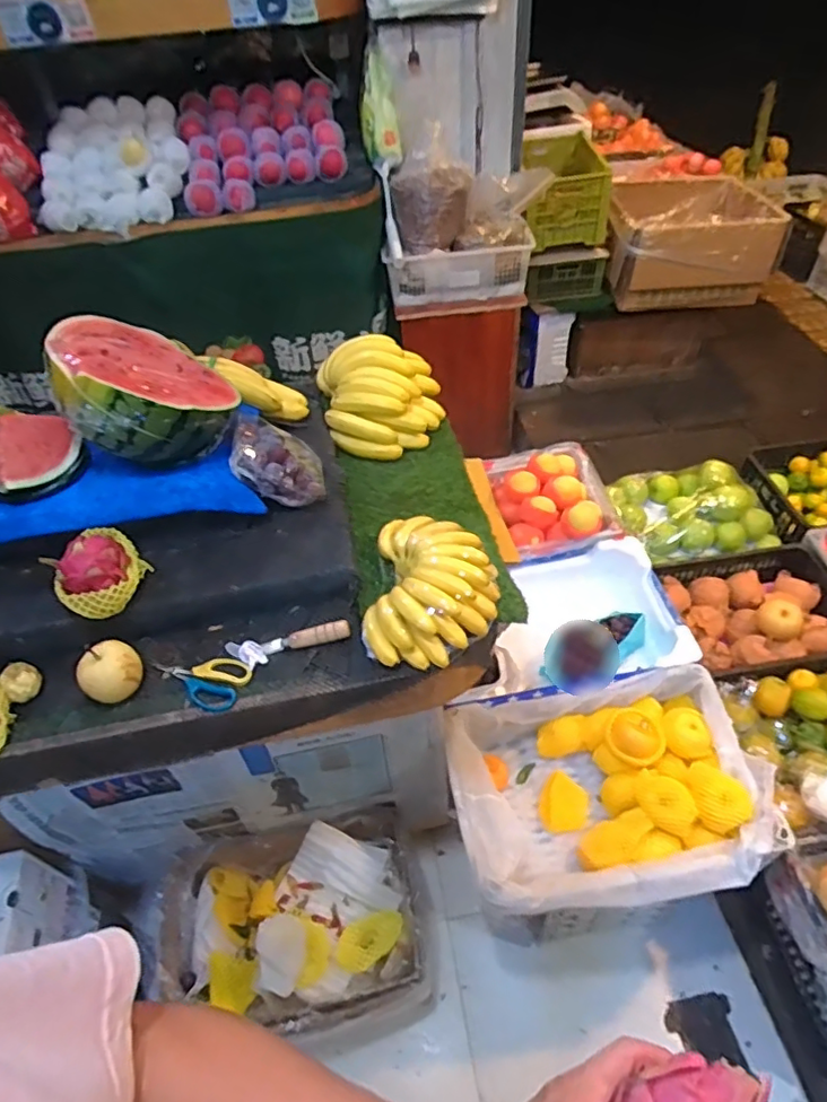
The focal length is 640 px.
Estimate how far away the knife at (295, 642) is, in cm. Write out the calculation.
Edge pixels: (232, 657), (351, 632)
Actual span across the line of sight ≈ 17.0 cm
Apparent span = √((351 - 232)² + (657 - 632)²) = 122 px
Distance = focal length · actual span / apparent span = 640 · 17.0 / 122 = 89.2 cm
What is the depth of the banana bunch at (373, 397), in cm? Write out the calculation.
Edge pixels: (318, 388), (440, 388)
Actual span across the line of sight ≈ 23.2 cm
Apparent span = 440 - 318 = 122 px
Distance = focal length · actual span / apparent span = 640 · 23.2 / 122 = 121.7 cm
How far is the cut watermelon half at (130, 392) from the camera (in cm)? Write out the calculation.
Edge pixels: (43, 343), (225, 433)
Actual span across the line of sight ≈ 29.5 cm
Apparent span = √((225 - 43)² + (433 - 343)²) = 203 px
Distance = focal length · actual span / apparent span = 640 · 29.5 / 203 = 93.0 cm
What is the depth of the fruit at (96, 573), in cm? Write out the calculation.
Edge pixels: (57, 599), (137, 550)
Actual span across the line of sight ≈ 12.9 cm
Apparent span = √((137 - 57)² + (599 - 550)²) = 94 px
Distance = focal length · actual span / apparent span = 640 · 12.9 / 94 = 87.8 cm
